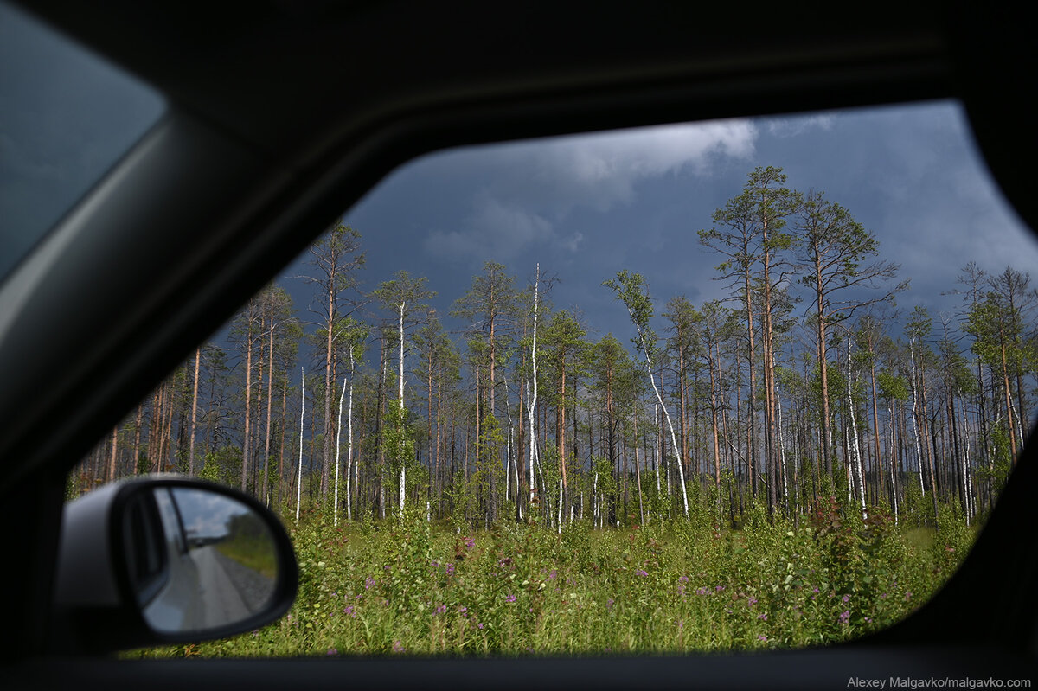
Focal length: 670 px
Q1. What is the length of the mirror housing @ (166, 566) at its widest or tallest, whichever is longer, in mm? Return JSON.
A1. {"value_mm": 220}

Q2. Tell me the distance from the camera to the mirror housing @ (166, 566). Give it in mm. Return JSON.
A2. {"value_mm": 627}

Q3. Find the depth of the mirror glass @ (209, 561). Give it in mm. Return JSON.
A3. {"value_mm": 638}

